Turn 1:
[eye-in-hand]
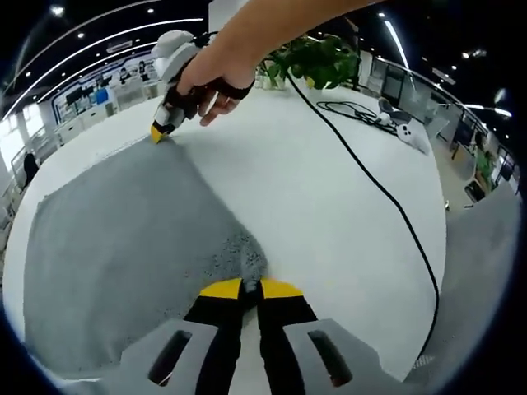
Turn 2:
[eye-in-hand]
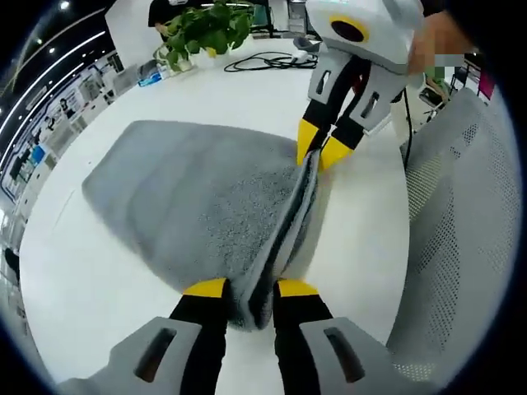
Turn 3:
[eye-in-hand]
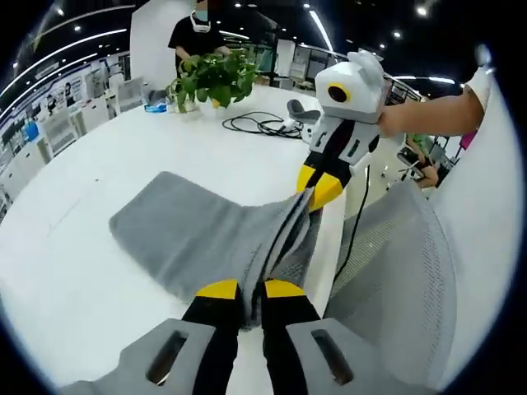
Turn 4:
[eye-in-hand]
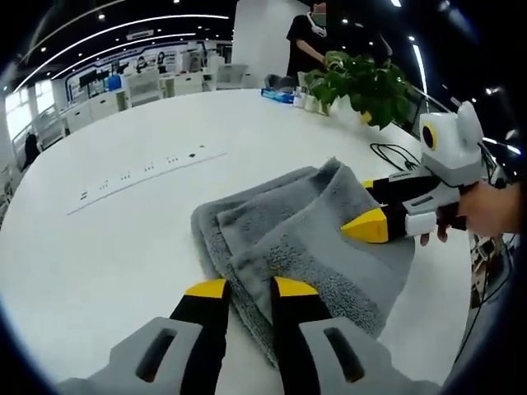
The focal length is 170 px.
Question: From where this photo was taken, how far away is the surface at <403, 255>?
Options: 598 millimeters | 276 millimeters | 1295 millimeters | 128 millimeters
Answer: 128 millimeters

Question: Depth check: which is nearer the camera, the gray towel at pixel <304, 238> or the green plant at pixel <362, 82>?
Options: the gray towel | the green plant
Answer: the gray towel

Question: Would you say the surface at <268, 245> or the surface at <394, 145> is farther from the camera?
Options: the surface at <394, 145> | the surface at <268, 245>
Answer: the surface at <394, 145>

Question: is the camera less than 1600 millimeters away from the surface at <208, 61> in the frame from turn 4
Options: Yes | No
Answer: No

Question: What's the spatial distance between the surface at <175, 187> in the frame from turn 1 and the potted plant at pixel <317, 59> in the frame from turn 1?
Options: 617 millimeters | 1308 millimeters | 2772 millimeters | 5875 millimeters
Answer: 617 millimeters

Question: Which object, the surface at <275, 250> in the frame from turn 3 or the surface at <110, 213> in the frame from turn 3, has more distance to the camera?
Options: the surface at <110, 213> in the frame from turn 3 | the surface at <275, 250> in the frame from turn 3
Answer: the surface at <110, 213> in the frame from turn 3

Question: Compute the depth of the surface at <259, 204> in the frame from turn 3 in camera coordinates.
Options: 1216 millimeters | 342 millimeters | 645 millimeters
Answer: 342 millimeters

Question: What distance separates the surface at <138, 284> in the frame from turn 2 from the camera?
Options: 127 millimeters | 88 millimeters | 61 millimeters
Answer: 127 millimeters

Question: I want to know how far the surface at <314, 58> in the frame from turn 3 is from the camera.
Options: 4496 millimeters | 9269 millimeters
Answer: 4496 millimeters

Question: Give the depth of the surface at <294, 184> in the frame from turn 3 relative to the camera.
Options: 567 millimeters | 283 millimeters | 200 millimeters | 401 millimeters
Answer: 401 millimeters

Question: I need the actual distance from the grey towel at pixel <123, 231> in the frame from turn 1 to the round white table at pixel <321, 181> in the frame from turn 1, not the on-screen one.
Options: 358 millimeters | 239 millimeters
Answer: 239 millimeters

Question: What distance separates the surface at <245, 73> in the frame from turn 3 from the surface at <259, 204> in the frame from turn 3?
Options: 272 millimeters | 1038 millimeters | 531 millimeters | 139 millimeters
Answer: 531 millimeters

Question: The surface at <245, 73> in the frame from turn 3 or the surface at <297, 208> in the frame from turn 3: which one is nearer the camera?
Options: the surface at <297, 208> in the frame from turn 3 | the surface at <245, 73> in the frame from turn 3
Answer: the surface at <297, 208> in the frame from turn 3

